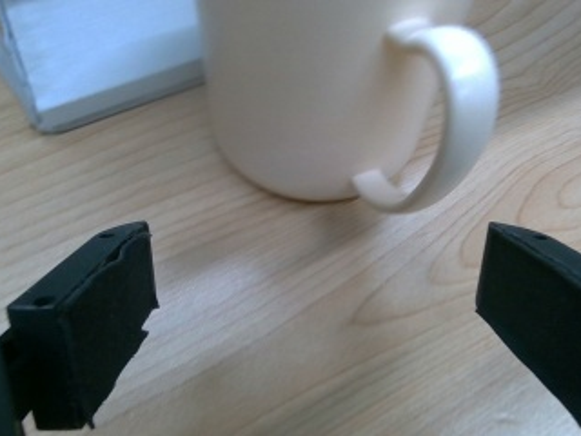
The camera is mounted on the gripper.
Between point [520, 86] and point [146, 177], the one lying at greater depth is point [520, 86].
Taking depth into account, point [565, 171] and point [449, 160] are 4.0 in apart.
With point [449, 160] set to zero depth, point [336, 128] sits at 1.0 in.
